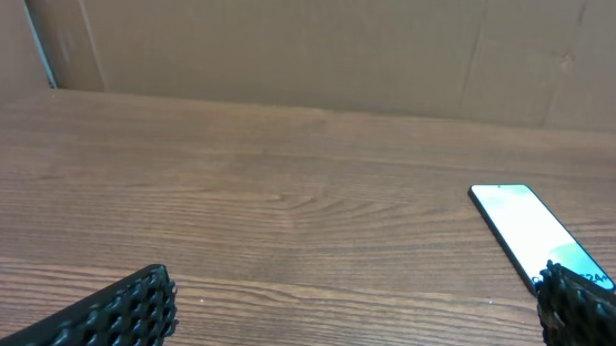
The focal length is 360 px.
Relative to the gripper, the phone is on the right.
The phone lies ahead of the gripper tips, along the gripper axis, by eight inches.
